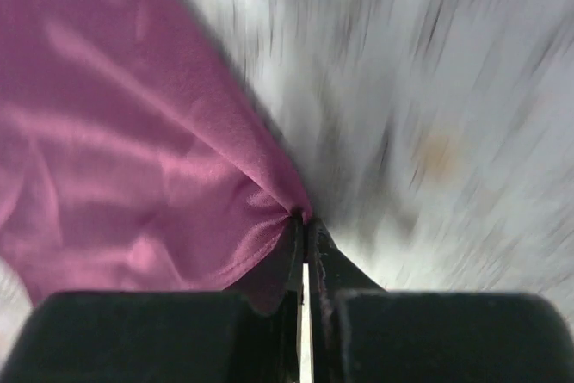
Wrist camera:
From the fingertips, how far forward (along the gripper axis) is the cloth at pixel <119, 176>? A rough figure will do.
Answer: 3cm or so.
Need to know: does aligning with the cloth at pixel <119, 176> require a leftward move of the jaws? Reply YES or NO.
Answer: YES
